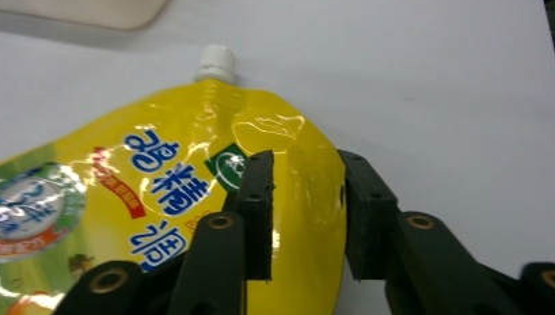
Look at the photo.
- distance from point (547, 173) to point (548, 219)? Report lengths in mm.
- about 23 millimetres
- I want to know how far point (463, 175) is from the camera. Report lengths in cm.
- about 13.5 centimetres
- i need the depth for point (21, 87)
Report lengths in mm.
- about 185 millimetres
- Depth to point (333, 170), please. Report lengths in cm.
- about 9.8 centimetres
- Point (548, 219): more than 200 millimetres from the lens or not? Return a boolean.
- false
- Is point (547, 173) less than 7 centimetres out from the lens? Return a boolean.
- false
